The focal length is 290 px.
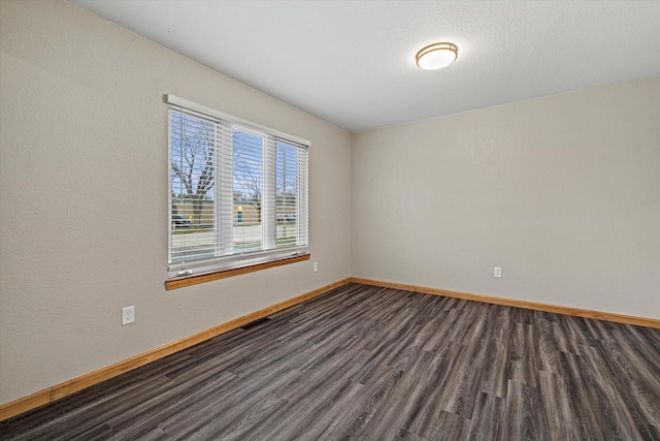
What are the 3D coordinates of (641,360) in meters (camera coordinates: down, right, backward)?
(1.04, 2.32, -2.14)

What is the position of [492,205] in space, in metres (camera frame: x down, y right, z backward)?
(-0.19, 2.01, -3.57)

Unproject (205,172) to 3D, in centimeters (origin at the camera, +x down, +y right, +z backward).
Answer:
(-42, -110, -256)

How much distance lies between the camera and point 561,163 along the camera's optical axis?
3.18 meters

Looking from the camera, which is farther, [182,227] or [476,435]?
[182,227]

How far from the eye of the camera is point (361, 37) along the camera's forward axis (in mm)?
2133

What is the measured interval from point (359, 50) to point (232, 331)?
8.85 ft

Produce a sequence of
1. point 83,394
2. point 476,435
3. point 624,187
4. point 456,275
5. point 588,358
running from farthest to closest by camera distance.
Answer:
point 456,275 → point 624,187 → point 588,358 → point 83,394 → point 476,435

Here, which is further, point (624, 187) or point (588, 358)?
point (624, 187)

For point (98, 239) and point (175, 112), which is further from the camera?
point (175, 112)

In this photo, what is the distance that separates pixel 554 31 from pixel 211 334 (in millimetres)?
3586

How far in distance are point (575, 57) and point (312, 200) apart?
9.56 feet

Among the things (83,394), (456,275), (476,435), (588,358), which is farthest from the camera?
(456,275)

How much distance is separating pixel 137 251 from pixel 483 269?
12.1 ft

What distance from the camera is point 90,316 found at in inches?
74.0

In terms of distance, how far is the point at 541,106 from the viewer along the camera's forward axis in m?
3.24

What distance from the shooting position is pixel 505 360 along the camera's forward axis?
84.7 inches

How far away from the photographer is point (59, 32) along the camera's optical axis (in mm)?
1754

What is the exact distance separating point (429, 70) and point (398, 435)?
108 inches

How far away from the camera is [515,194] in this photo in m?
3.43

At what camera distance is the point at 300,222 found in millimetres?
3723

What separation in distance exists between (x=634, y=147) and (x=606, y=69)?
858 mm

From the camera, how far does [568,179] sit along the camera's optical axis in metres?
3.15
